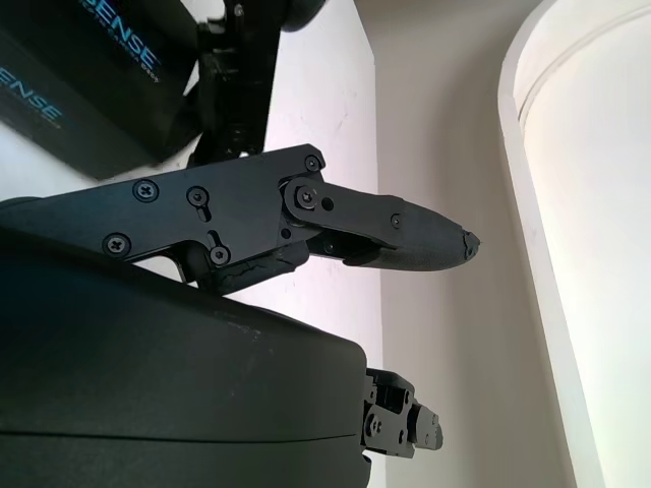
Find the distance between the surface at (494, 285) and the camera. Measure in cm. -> 70.3 cm.
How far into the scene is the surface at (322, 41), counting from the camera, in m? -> 0.550 m.
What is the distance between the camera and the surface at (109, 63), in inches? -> 6.0 in.
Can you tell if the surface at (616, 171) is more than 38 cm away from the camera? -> Yes.
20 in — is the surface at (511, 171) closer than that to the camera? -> No.
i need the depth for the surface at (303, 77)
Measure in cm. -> 45.9 cm.
